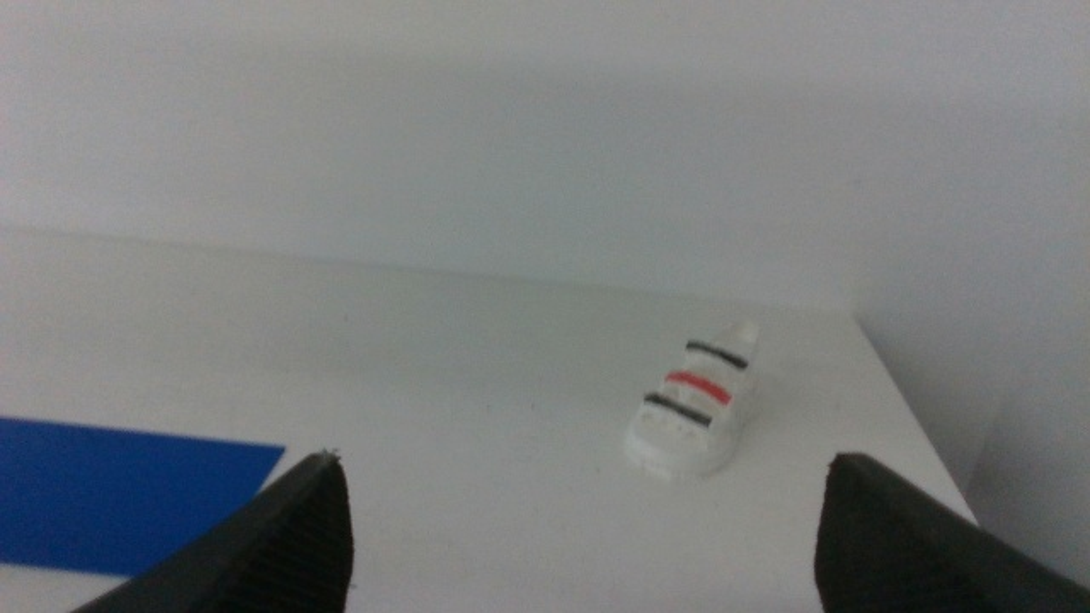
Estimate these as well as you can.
Prompt: distance camera the shoe
Give it in inches.
Response: 16.5

Prompt: To pick up the shoe, how wide is it across? Give it in inches.
Response: 2.1

